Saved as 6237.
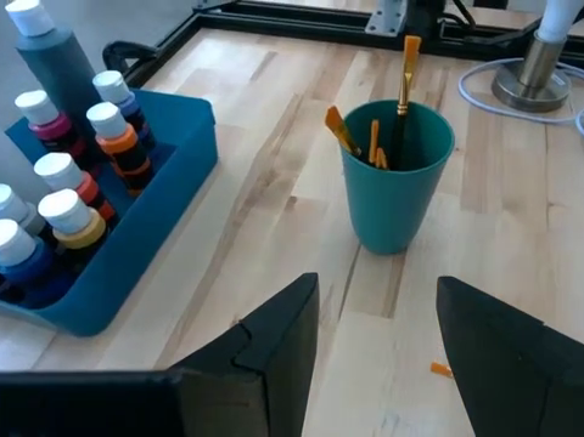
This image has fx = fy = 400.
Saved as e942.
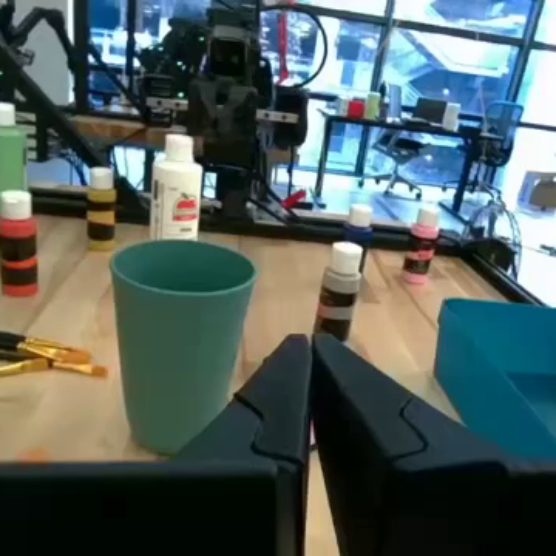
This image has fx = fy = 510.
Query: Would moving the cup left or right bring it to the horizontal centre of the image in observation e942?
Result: Right
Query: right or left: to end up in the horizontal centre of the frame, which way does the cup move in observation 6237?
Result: Left
